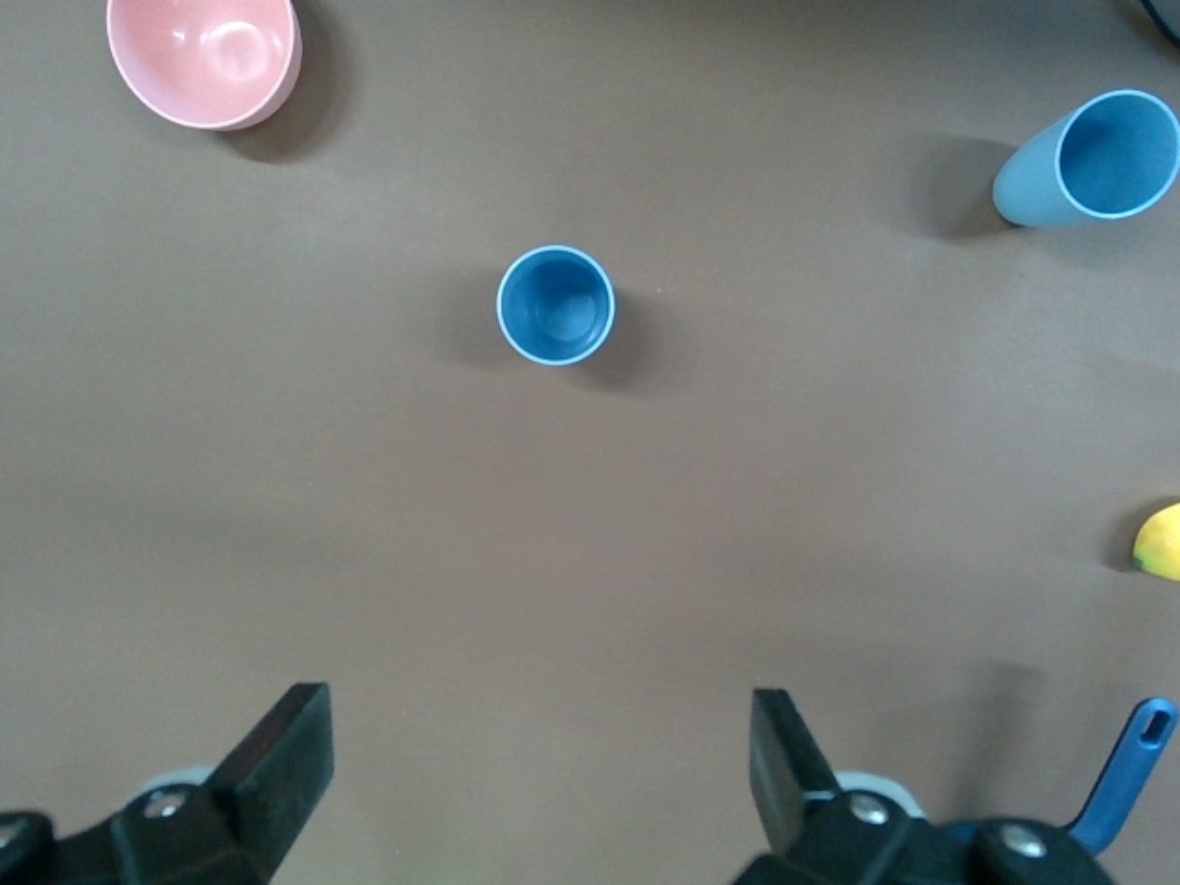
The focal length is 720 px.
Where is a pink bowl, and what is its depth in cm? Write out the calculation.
Location: (207, 63)
Edges: (117, 65), (299, 65)
Size in pixels = 299 − 117 = 182 px
Physical size ≈ 13.1 cm
Depth = focal length × physical size ÷ size in pixels = 720 × 13.1 ÷ 182 = 51.8 cm
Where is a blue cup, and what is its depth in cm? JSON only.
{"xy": [1103, 161], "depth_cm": 51.1}
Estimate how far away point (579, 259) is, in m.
0.472
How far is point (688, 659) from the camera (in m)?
0.622
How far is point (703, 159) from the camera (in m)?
0.560
